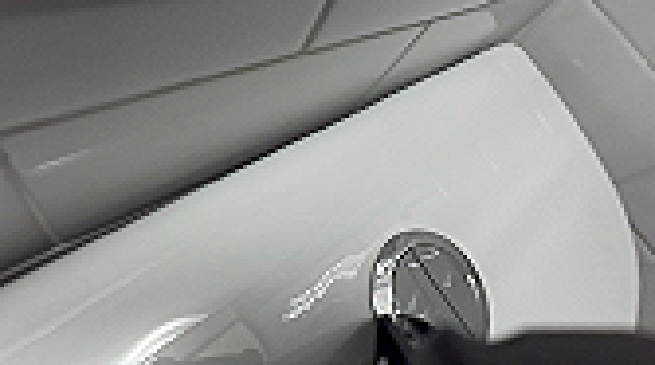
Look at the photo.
- Less than 60 cm between the lens and pixel (649, 245)? (yes/no)
- yes
- Give the depth of pixel (578, 17) relative to the camera.
- Maybe 29.4 cm.
- dist pixel (554, 17) to pixel (649, 245)?
- Just about 20.7 cm.
- What distance is pixel (562, 17) from the camera at?
- Around 30.0 cm.
